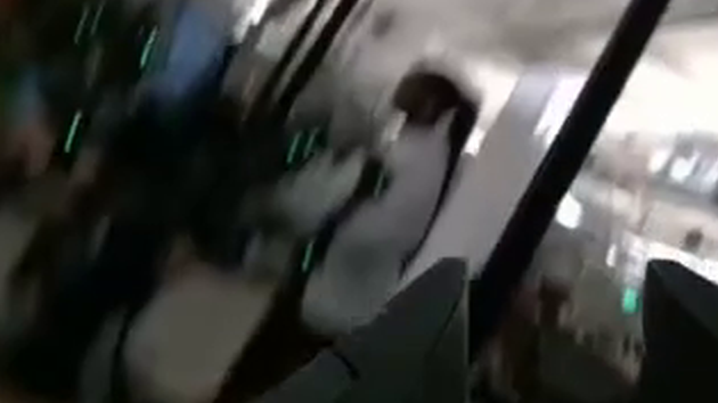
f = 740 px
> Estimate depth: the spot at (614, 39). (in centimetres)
79.3 cm
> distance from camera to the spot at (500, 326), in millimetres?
832 mm
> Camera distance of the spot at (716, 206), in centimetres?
432.3 cm
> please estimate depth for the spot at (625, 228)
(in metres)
4.441 m
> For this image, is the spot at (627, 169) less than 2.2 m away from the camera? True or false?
false
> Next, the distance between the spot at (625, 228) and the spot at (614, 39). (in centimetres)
391.8 cm
